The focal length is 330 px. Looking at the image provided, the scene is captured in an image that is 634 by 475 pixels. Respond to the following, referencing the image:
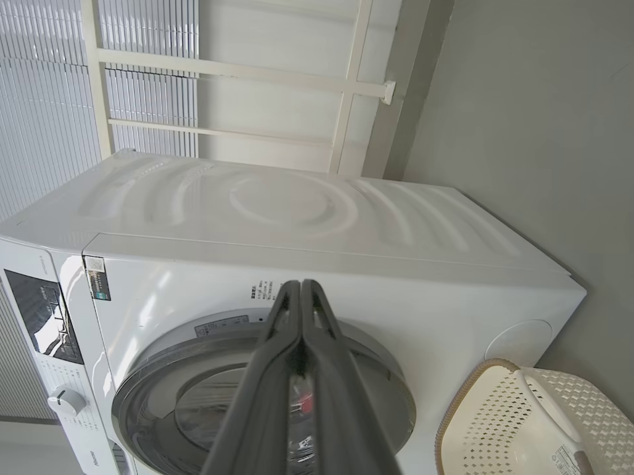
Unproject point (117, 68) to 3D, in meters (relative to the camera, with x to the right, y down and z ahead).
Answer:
(-0.711, -0.603, 1.134)

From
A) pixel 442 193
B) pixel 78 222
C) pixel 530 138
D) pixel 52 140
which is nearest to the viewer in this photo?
pixel 78 222

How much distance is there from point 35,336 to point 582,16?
0.989 meters

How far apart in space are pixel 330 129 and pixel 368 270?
990 mm

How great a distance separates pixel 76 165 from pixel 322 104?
3.352 feet

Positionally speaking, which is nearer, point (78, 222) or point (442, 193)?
point (78, 222)

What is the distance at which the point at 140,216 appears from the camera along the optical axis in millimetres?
462

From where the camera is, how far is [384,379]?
0.445m

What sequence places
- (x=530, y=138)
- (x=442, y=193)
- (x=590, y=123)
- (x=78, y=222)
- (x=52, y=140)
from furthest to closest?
(x=52, y=140)
(x=442, y=193)
(x=530, y=138)
(x=590, y=123)
(x=78, y=222)

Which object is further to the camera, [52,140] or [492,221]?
[52,140]

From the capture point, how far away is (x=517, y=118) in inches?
27.61

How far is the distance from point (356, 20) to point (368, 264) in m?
1.015

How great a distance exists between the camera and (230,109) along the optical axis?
48.94 inches

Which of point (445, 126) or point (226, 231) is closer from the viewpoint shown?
point (226, 231)

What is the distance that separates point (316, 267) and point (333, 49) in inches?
41.21

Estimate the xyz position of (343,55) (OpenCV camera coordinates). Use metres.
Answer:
(0.092, -0.643, 1.205)

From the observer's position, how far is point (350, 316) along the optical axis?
448 mm

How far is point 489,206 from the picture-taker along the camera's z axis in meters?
0.752

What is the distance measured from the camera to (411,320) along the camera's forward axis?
0.463 metres

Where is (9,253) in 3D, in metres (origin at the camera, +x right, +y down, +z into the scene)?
(-0.377, 0.018, 0.361)

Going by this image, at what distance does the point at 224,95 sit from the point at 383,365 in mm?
1137

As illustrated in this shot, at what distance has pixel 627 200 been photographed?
0.467 metres

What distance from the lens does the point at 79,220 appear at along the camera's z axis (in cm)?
42.4
